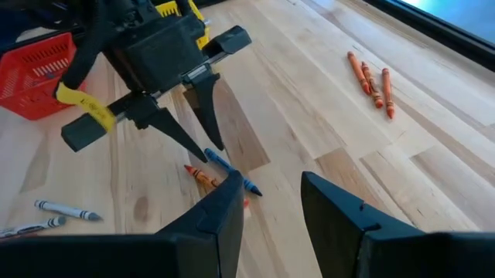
If this photo were mirrored by mistake, on which side of the blue-grey crayon at [213, 157] would the orange-red crayon at [358, 72] appear, left or right? -> left
Splitting the image down the middle, would the left piece hold more or less of the orange-red crayon at [358, 72] than the right piece? -> less
